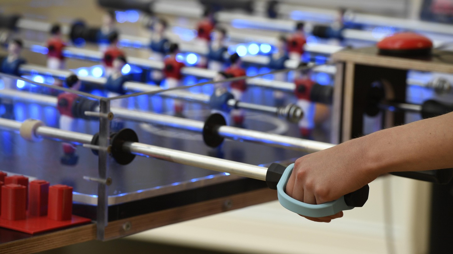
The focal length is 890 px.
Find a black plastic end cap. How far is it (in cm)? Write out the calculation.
Pixel: (119, 144)
Edge pixels: (120, 164), (126, 128)
Apparent size = sqrt((126 - 120)^2 + (164 - 128)^2) = 36 px
Real size: about 5.0 cm
Distance from the camera = focal length * real size / apparent size = 890 * 5.0 / 36 = 123.6 cm
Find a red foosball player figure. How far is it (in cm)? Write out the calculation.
Pixel: (68, 118)
Edge pixels: (67, 164), (69, 76)
Apparent size = sqrt((69 - 67)^2 + (164 - 76)^2) = 88 px
Real size: about 12.4 cm
Distance from the camera = focal length * real size / apparent size = 890 * 12.4 / 88 = 125.4 cm
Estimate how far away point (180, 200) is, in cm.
128.2
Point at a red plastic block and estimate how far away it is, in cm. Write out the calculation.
Pixel: (60, 202)
Edge pixels: (59, 220), (61, 184)
Apparent size = sqrt((61 - 59)^2 + (220 - 184)^2) = 36 px
Real size: about 4.8 cm
Distance from the camera = focal length * real size / apparent size = 890 * 4.8 / 36 = 118.7 cm
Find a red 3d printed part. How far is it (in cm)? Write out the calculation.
Pixel: (38, 198)
Edge pixels: (36, 215), (40, 179)
Apparent size = sqrt((40 - 36)^2 + (215 - 179)^2) = 36 px
Real size: about 4.8 cm
Distance from the camera = focal length * real size / apparent size = 890 * 4.8 / 36 = 118.7 cm
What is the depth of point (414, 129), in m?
0.948
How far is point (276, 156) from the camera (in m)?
1.454
